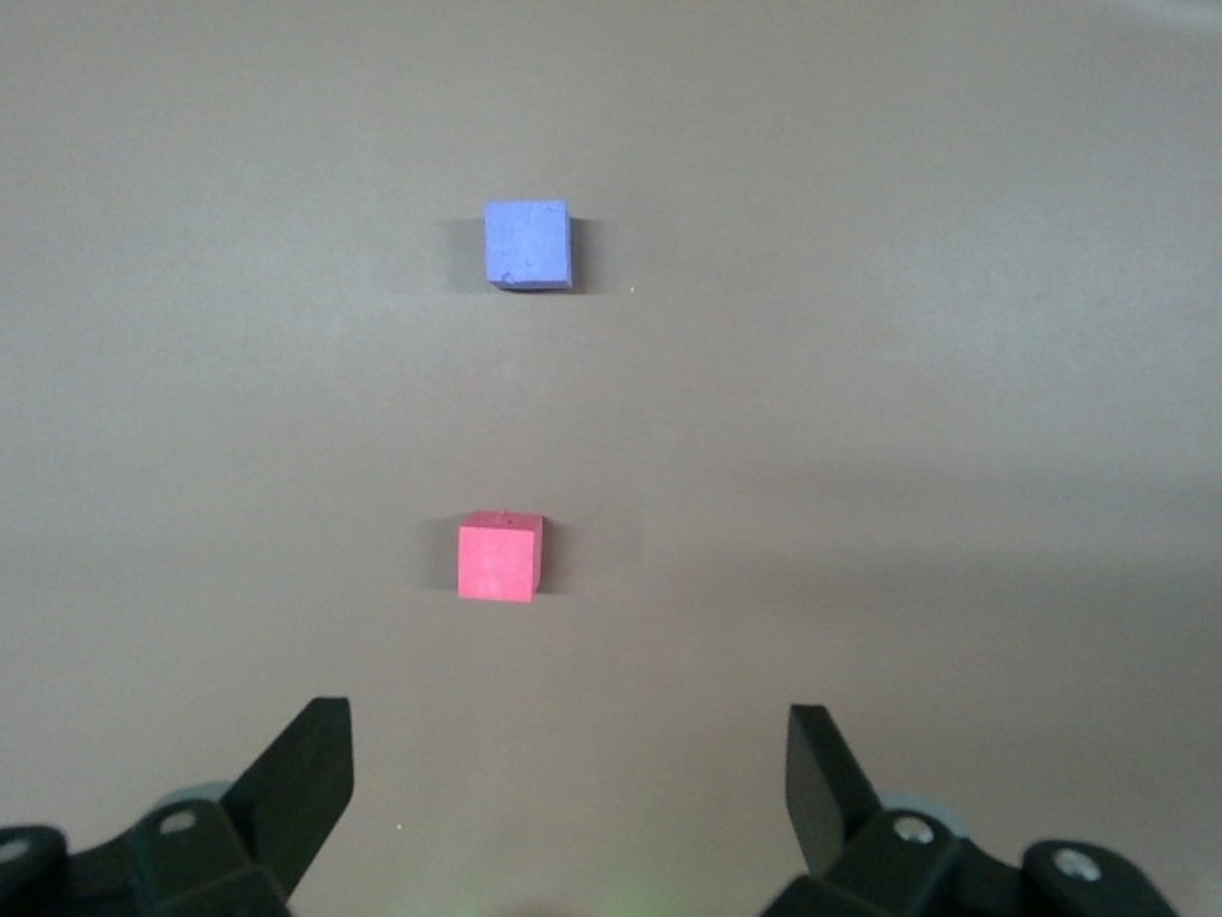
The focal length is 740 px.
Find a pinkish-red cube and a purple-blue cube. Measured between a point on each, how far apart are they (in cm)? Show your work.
Pinkish-red cube: pixel (503, 558), depth ≈ 59.1 cm
Purple-blue cube: pixel (526, 245), depth ≈ 55.6 cm
Difference in the image plane ≈ 24.1 cm
Depth difference = 59.1 - 55.6 = 3.5 cm
Total distance = √(difference in the image plane² + depth difference²) = √(24.1² + 3.5²) = 24.4 cm
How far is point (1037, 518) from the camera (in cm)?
64.3
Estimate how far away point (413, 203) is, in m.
0.608
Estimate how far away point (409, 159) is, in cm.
60.3
